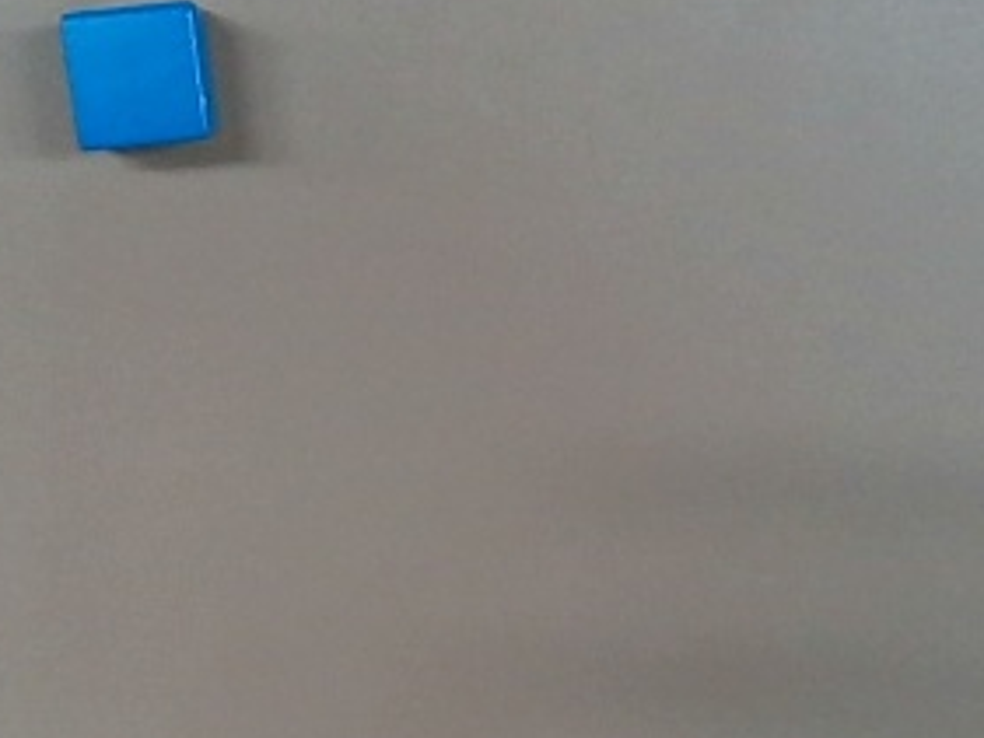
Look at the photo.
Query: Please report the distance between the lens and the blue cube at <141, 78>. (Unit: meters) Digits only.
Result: 0.496
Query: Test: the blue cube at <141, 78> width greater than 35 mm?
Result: yes
